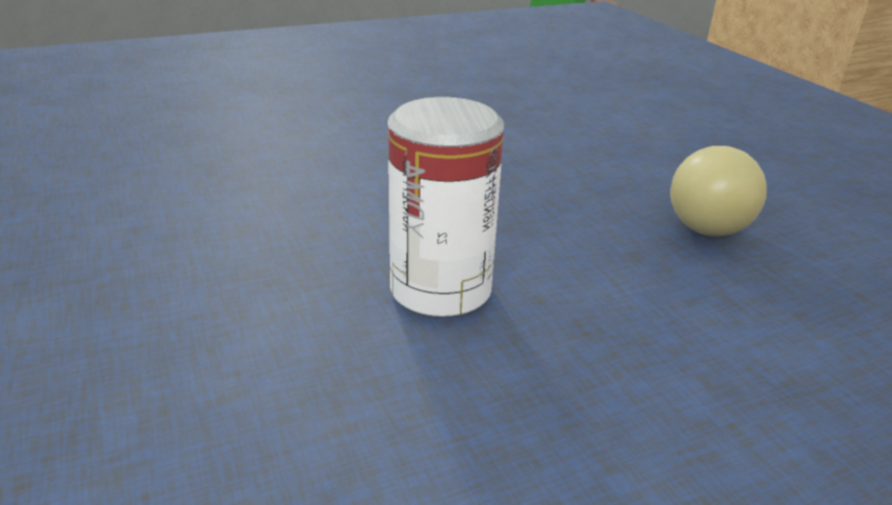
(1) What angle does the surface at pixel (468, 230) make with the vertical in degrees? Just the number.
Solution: 0
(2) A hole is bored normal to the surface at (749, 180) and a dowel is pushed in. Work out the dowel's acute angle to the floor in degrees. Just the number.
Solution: 39
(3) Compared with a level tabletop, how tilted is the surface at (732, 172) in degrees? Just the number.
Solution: 39
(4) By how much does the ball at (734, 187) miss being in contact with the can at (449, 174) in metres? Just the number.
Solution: 0.157
